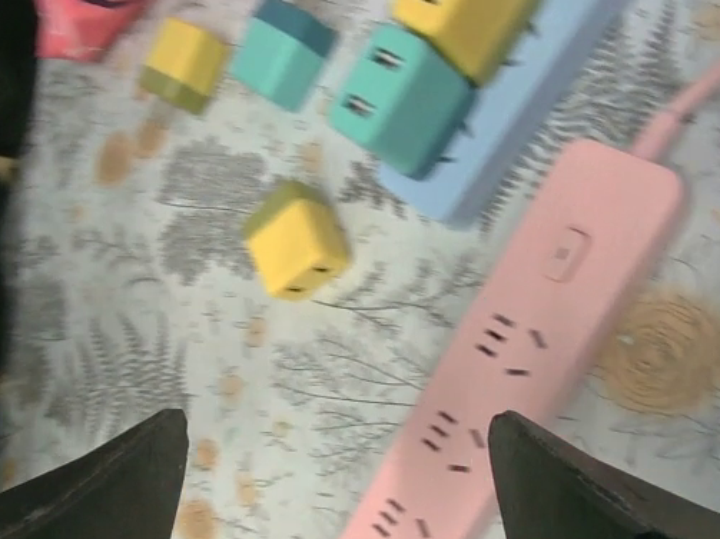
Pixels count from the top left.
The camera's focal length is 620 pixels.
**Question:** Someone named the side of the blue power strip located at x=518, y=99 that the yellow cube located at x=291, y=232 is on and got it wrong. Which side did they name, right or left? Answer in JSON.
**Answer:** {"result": "right"}

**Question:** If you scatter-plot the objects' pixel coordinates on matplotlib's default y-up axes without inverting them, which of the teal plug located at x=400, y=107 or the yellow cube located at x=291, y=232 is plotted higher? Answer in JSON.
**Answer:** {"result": "the yellow cube"}

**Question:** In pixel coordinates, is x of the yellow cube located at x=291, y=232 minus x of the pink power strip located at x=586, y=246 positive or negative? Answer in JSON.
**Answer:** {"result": "negative"}

